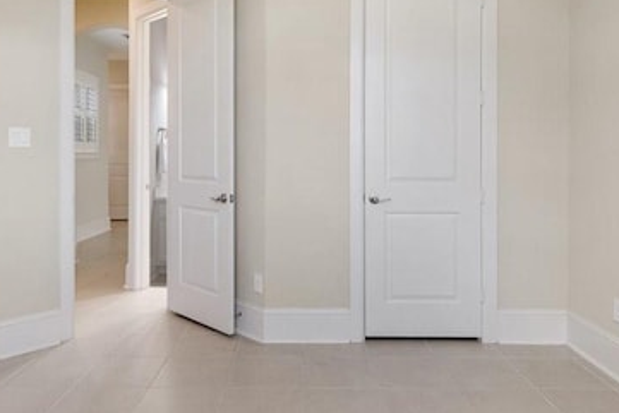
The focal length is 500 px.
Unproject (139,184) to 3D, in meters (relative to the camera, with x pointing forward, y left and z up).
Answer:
(4.34, 1.51, 0.21)

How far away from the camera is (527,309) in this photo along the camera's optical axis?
3.27m

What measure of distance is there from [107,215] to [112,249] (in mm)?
1670

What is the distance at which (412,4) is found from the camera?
10.1 ft

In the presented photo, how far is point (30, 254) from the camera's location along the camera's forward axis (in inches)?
118

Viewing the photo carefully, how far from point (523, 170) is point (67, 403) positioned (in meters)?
2.84

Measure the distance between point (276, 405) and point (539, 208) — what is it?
6.52 feet

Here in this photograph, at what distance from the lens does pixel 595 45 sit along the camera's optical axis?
2836mm

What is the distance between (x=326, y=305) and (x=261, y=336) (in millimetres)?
455

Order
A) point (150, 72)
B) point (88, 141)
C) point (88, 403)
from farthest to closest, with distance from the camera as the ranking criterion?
point (88, 141) → point (150, 72) → point (88, 403)

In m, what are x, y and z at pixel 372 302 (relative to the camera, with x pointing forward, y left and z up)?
(3.28, -0.39, -0.59)

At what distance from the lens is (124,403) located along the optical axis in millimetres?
2433

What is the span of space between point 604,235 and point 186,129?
2654mm

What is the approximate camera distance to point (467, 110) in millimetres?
3147

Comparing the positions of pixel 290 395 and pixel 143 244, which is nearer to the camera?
pixel 290 395

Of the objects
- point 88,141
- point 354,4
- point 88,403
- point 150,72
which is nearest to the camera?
point 88,403

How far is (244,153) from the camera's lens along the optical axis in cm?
328

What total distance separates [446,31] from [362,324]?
192cm

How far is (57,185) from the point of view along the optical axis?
3066 millimetres

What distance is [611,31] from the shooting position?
8.86 feet

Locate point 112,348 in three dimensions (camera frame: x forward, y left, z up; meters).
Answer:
(3.09, 1.21, -0.86)

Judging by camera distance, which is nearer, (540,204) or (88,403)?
(88,403)

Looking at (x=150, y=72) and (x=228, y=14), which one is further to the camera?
(x=150, y=72)
